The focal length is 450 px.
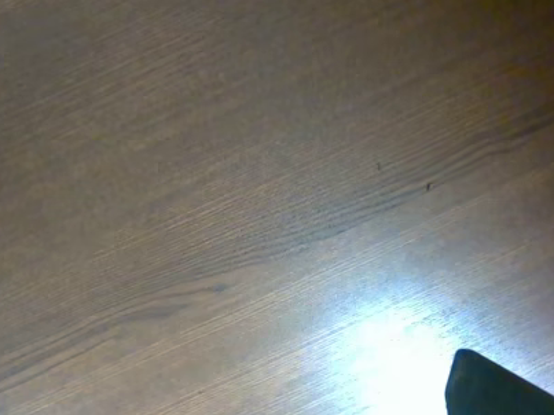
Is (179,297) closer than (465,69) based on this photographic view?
Yes

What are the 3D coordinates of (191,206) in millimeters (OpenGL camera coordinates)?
(-70, 0, -360)

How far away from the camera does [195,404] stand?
1.224 feet

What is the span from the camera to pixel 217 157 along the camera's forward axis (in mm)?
360

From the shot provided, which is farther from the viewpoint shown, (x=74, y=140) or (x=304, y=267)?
(x=304, y=267)

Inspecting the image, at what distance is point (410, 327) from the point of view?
40.3 centimetres

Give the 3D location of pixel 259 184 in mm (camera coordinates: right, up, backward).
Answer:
(-16, 19, -368)

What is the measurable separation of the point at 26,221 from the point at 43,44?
5.54 inches

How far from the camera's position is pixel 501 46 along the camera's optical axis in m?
0.398

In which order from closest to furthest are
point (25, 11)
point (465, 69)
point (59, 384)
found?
point (25, 11)
point (59, 384)
point (465, 69)

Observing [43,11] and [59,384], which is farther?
[59,384]

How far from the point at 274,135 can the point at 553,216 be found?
255mm

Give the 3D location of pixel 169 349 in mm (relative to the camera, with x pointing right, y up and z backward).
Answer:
(-90, -120, -365)

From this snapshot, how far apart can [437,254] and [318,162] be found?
13.2 centimetres

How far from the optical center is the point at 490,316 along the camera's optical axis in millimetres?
416

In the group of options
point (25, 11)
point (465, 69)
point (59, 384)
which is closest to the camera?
point (25, 11)

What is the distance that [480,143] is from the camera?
401 millimetres

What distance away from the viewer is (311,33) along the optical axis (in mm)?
367

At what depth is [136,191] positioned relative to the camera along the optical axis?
350 millimetres

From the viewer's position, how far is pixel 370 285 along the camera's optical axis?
0.393 meters

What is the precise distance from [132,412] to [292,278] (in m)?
0.177

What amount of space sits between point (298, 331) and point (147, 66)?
25.2cm

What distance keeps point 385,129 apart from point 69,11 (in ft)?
0.890
